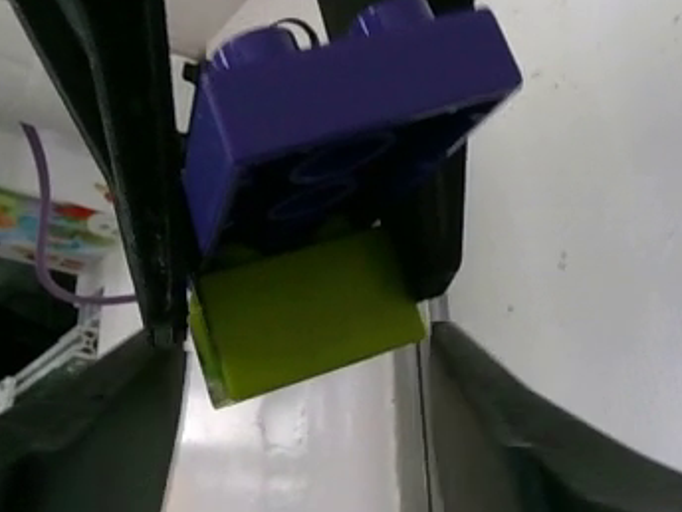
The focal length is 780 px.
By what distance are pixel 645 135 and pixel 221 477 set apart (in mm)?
409

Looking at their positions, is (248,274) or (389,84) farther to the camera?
(248,274)

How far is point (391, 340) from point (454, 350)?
11 millimetres

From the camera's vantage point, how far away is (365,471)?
47.6 cm

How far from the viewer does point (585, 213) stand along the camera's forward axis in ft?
1.309

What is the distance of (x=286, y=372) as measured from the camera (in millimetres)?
114

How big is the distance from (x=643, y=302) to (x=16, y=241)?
72.9 cm

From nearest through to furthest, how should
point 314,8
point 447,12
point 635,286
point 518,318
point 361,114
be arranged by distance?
point 361,114
point 447,12
point 635,286
point 518,318
point 314,8

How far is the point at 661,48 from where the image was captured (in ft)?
1.267

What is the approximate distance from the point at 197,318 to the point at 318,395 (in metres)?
0.431

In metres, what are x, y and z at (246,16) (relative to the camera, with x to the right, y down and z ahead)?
(-0.096, -0.243, 0.785)

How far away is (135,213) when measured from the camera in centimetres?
10.1

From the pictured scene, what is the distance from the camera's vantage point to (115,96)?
9.8cm

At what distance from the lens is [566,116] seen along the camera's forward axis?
42.6 cm

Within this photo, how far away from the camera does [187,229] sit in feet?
0.337

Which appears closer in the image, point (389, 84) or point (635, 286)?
point (389, 84)

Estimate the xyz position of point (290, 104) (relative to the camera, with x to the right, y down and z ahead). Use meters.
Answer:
(-0.005, -0.014, 0.073)

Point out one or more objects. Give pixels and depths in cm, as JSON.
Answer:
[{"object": "yellow-green lego", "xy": [302, 314], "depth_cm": 11.6}]
